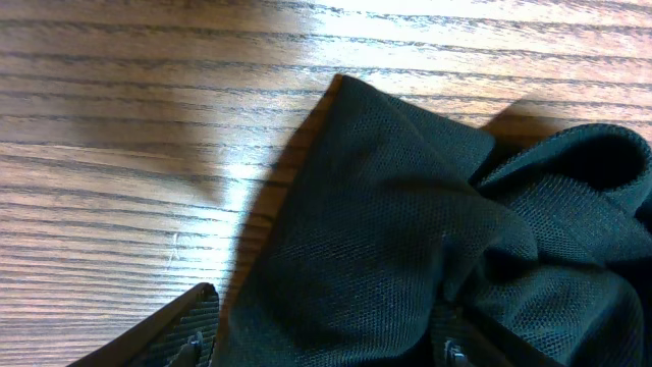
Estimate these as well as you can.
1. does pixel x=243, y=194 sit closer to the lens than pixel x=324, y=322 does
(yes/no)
No.
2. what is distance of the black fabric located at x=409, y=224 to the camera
89 millimetres.
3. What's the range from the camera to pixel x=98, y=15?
80 millimetres.
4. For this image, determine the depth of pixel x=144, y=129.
95 millimetres.
